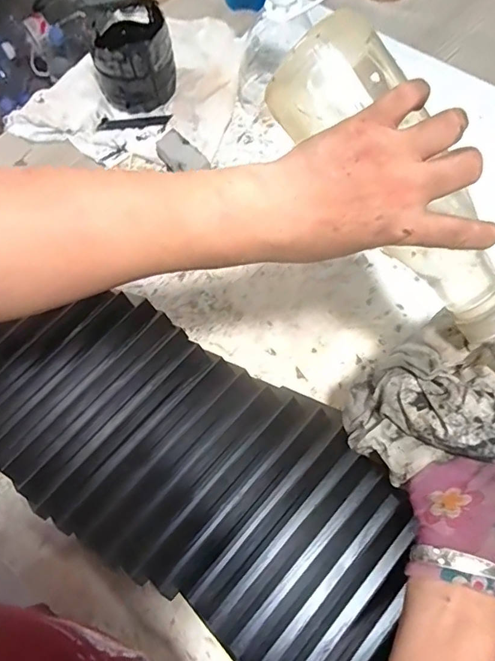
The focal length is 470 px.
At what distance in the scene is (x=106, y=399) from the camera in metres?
0.431

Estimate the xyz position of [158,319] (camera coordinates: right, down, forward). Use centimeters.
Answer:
(-8.8, -0.9, 46.3)

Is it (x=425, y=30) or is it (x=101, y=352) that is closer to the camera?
(x=101, y=352)

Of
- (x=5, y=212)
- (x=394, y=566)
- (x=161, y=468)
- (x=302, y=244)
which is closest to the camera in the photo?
(x=5, y=212)

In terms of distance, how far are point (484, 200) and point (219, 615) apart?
56.3 centimetres

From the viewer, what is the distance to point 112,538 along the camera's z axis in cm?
37.5

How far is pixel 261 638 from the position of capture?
13.45 inches

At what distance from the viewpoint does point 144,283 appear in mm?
565

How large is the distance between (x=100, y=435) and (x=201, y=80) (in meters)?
0.512

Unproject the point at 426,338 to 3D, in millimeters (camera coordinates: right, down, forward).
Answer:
(144, 8, 384)

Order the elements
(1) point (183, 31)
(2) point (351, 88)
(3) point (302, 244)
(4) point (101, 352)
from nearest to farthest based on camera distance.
1. (3) point (302, 244)
2. (2) point (351, 88)
3. (4) point (101, 352)
4. (1) point (183, 31)

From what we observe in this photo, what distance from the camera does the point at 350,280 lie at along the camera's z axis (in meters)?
0.561

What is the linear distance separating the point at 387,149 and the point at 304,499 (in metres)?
0.274

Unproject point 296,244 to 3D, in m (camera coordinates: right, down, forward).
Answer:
(0.028, -0.048, 0.281)

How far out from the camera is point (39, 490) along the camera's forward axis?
15.36 inches

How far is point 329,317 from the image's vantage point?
0.541 m

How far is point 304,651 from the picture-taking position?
340mm

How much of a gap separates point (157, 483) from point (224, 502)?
0.061m

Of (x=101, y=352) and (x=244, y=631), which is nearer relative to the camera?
(x=244, y=631)

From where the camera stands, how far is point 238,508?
38.9 cm

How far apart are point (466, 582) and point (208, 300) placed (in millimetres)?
376

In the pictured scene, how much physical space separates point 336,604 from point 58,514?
0.792 feet

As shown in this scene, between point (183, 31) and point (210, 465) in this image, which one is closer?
point (210, 465)
